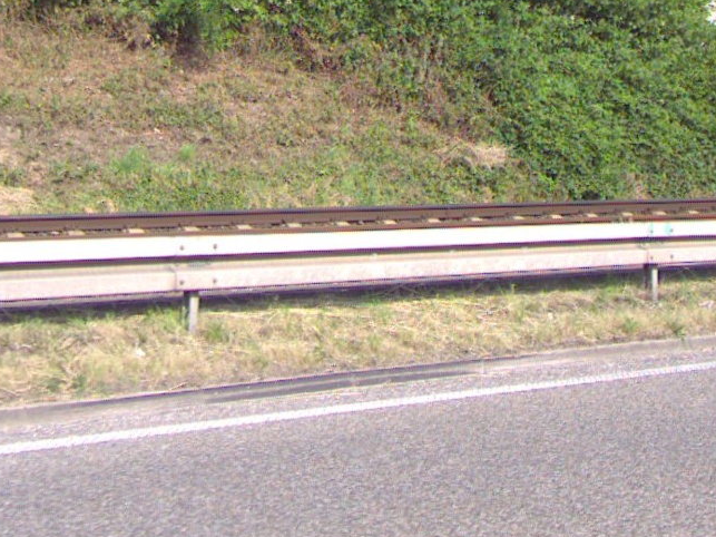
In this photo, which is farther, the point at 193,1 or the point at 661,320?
the point at 193,1

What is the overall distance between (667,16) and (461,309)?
54.2ft

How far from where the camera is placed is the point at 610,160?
1869cm

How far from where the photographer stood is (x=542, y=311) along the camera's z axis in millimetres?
7744

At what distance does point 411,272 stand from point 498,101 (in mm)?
11367

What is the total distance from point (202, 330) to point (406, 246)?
169cm

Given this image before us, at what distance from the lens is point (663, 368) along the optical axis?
7.04 metres

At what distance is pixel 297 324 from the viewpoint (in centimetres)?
674

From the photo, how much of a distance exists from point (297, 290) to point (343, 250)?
44 cm

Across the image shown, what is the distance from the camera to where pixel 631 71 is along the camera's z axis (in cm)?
2047

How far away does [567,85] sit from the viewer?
1950 cm

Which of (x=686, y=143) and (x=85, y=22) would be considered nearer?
(x=85, y=22)

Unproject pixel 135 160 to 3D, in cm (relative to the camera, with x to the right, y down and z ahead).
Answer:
(-302, -139, 1458)

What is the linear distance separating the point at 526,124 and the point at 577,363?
38.0ft

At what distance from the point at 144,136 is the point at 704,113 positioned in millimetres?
10887

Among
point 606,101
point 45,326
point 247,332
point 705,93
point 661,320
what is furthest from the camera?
point 705,93

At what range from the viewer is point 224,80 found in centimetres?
1755

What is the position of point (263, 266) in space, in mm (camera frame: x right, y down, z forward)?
(-602, -8, 6875)

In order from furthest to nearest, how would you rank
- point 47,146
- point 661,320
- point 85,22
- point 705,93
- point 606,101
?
1. point 705,93
2. point 606,101
3. point 85,22
4. point 47,146
5. point 661,320

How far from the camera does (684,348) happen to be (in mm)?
7737

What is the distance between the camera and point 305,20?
19.1 metres

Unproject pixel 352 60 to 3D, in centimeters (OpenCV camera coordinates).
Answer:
(-10, -344, 1882)

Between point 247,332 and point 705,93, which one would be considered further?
point 705,93
